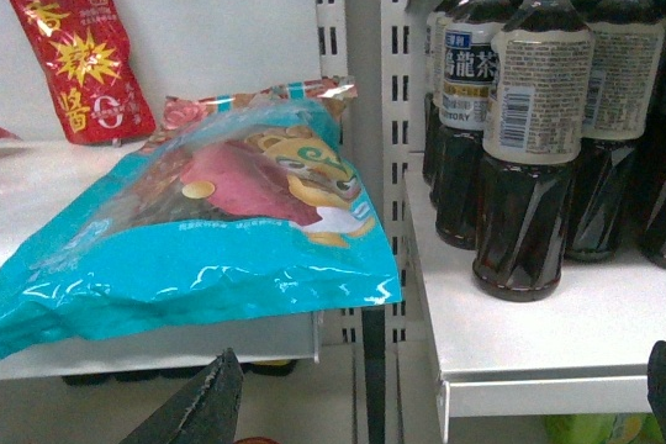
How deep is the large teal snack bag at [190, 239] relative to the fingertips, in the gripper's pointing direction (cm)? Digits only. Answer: 13.8
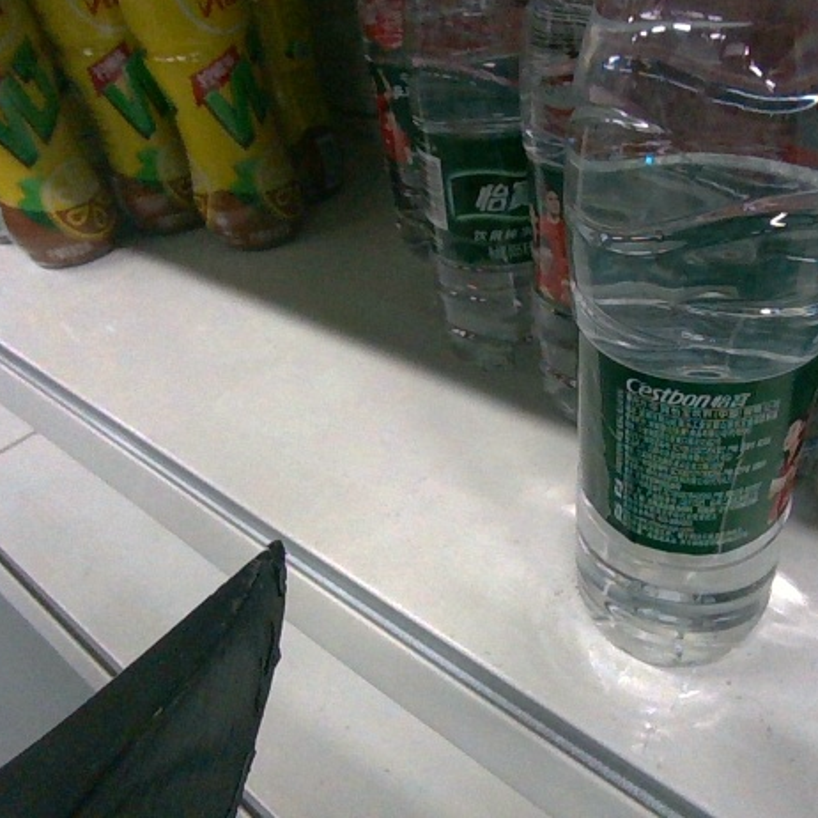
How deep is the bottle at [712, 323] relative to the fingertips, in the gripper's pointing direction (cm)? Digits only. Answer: 5.2
